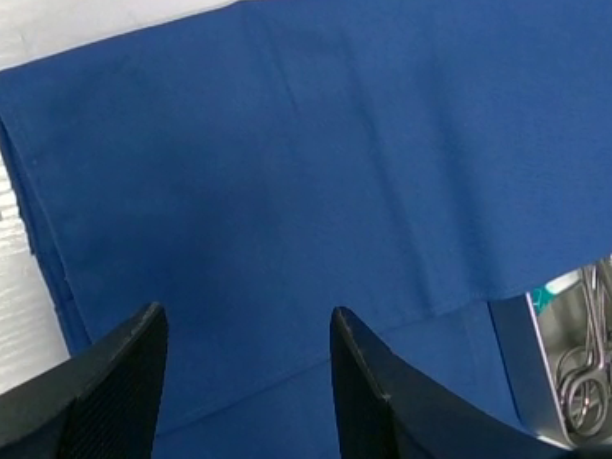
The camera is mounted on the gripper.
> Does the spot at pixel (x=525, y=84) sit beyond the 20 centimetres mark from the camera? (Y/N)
Y
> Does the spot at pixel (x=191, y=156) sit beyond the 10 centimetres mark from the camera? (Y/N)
Y
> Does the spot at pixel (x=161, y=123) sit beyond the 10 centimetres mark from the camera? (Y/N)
Y
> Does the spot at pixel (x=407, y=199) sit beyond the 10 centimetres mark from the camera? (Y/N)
Y
